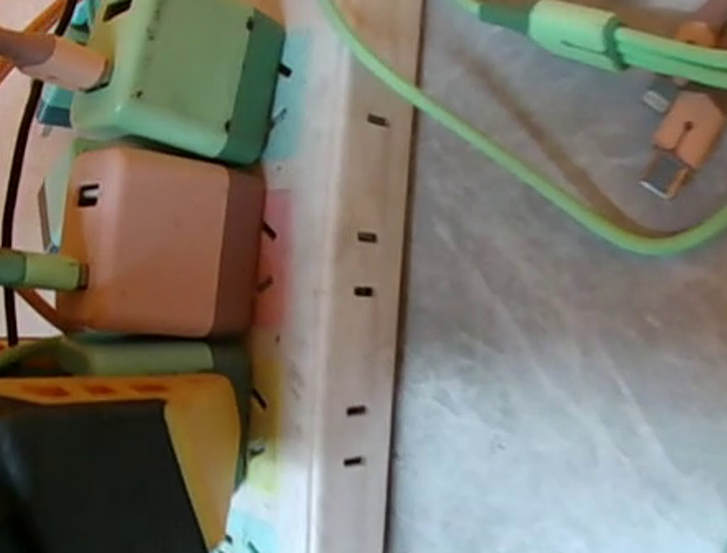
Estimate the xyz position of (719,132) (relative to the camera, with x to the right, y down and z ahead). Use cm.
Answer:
(7.0, -3.0, 12.4)

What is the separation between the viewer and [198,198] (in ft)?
0.52

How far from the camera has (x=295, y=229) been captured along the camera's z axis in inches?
6.60

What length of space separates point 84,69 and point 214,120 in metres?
0.04

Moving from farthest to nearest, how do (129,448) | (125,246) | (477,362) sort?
(477,362), (125,246), (129,448)

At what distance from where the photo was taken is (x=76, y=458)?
11.6 cm

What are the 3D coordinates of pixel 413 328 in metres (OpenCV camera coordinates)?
(0.013, 0.014, 0.182)

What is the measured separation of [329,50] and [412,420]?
9.7 centimetres

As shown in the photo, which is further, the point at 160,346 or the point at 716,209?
the point at 160,346

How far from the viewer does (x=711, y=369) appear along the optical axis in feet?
0.42

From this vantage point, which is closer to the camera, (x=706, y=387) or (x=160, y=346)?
(x=706, y=387)

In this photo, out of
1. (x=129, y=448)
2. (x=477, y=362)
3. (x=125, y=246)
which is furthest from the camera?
(x=477, y=362)

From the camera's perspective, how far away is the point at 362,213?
168mm

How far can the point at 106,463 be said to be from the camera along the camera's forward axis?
121 mm

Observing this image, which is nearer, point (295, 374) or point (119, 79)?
point (119, 79)

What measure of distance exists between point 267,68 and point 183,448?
0.10 metres

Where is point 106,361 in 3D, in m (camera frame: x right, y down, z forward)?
(-0.057, 0.018, 0.145)

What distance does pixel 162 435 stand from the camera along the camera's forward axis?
0.13 metres

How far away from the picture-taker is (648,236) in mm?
138

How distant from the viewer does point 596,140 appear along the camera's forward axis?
14.7cm

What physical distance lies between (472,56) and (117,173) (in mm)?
92

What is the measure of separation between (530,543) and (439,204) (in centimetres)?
8.7

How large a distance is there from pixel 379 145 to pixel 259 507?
0.321 feet
